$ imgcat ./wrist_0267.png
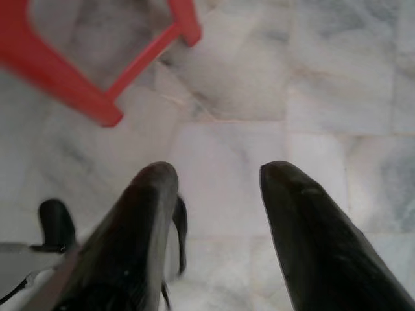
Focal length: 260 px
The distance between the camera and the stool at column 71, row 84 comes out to 16 inches.
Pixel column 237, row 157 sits 26 inches from the camera.
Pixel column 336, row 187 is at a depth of 27 inches.
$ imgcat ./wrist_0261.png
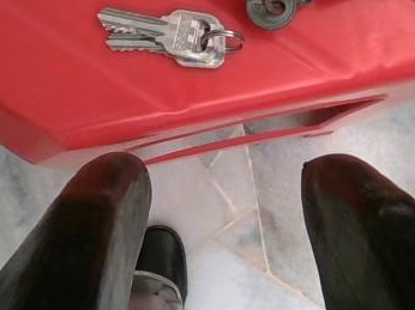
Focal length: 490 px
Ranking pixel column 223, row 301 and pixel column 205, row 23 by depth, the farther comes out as pixel column 223, row 301.
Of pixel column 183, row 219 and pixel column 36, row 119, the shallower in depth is pixel column 36, row 119.
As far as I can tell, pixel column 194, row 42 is 8 inches from the camera.
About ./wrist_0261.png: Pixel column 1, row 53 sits 8 inches from the camera.
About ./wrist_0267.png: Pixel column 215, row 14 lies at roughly 26 inches from the camera.
